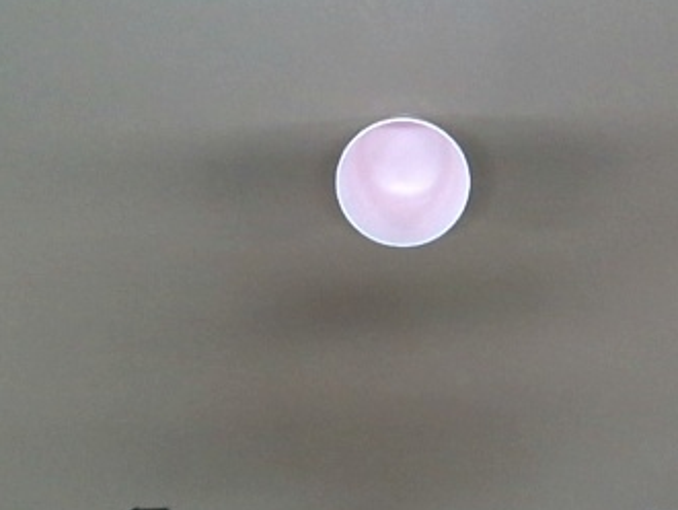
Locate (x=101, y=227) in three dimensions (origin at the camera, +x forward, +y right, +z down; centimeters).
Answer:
(56.3, -15.6, -1.9)

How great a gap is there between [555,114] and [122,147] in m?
0.286

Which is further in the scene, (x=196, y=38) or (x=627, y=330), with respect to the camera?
(x=627, y=330)

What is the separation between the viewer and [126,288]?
576mm

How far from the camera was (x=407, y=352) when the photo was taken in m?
0.577

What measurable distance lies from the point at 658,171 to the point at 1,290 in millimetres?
458

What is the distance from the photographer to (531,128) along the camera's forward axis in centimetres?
52.0

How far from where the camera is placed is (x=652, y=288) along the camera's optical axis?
549 millimetres

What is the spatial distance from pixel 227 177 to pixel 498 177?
182mm

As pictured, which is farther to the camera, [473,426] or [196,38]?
[473,426]

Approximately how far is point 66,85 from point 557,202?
1.082 ft

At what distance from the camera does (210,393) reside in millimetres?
597

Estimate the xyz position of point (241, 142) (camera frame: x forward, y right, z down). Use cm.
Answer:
(53.8, -6.2, -7.4)

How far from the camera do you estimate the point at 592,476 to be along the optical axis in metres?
0.599

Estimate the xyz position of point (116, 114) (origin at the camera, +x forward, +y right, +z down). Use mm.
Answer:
(538, -142, -91)

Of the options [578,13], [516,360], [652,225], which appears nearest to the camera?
[578,13]

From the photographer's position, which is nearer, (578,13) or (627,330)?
(578,13)

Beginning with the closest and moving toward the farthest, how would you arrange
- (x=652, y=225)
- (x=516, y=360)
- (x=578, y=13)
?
(x=578, y=13)
(x=652, y=225)
(x=516, y=360)

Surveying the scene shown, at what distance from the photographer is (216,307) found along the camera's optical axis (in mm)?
575

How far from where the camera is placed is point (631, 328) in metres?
0.559

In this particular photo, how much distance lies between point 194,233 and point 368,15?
18.7cm

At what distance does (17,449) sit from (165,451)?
105 mm

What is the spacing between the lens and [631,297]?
1.811 feet
